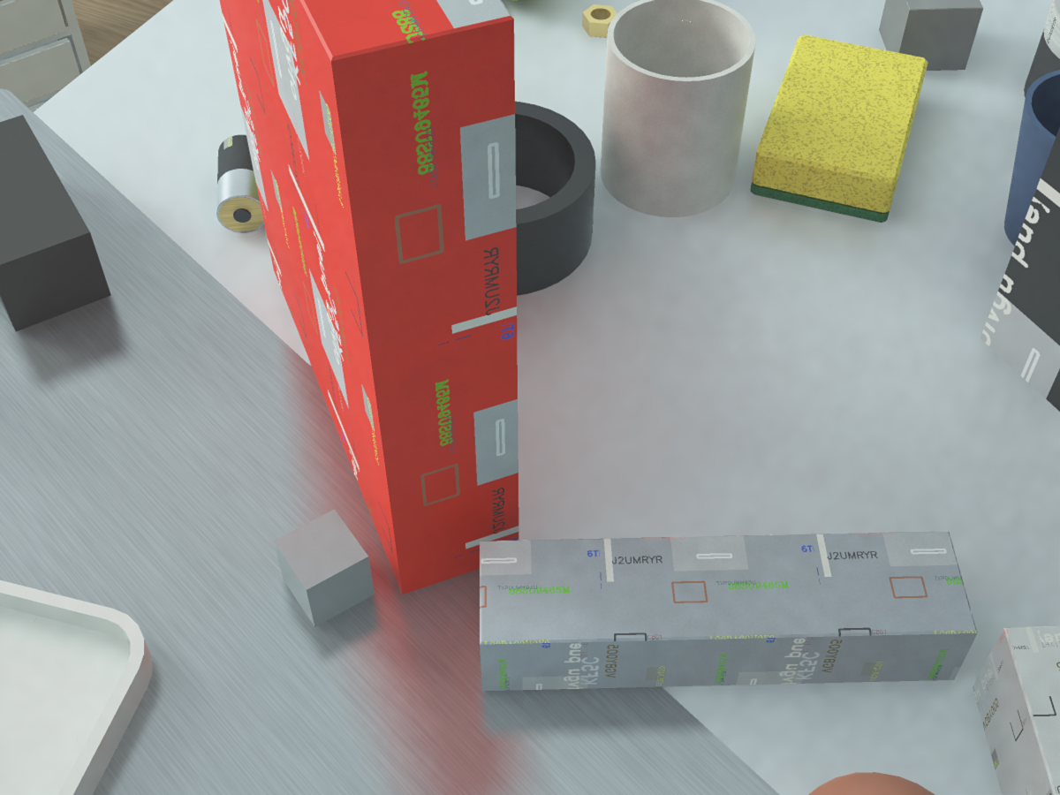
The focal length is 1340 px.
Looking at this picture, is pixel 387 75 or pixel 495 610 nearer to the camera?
pixel 387 75

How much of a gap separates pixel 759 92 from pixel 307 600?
16.62 inches

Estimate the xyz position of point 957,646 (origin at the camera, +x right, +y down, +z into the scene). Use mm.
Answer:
(163, 95, 510)

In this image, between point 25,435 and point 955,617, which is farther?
point 25,435

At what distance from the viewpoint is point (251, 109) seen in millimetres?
566

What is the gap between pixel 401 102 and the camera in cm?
37.4

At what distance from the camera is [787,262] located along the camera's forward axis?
2.253 ft

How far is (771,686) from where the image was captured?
1.737 feet

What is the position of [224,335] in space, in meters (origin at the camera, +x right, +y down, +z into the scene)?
(-0.149, -0.030, 0.653)

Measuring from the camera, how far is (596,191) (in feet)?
2.37

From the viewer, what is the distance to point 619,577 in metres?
0.52

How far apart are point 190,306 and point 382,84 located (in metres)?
0.33

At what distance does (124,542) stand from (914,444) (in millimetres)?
354

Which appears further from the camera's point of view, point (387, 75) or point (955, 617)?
point (955, 617)

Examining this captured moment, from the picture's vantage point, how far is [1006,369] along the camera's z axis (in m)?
0.64

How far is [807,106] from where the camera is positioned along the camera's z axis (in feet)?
2.37

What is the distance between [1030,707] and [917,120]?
0.40 metres
